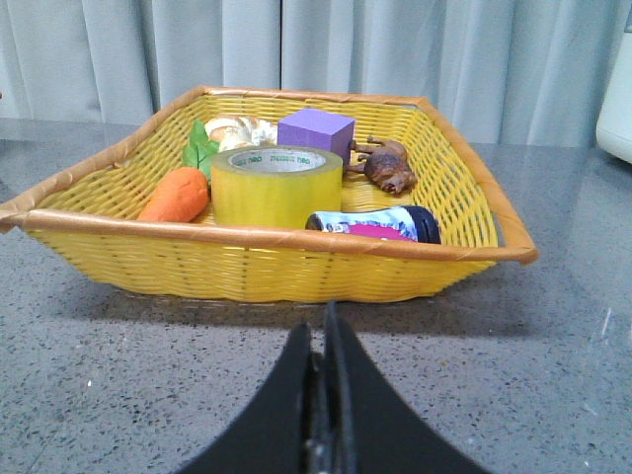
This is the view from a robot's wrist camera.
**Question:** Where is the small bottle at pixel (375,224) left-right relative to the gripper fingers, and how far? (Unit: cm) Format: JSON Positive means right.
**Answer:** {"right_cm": 3.4}

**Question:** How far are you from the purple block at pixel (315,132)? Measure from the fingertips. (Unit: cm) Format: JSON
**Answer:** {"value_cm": 36.8}

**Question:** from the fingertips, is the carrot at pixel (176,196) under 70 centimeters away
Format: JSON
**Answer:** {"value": true}

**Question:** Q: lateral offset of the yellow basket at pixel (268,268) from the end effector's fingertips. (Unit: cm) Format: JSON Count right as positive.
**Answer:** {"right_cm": -2.9}

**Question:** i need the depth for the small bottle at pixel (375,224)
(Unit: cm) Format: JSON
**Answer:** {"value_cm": 29.8}

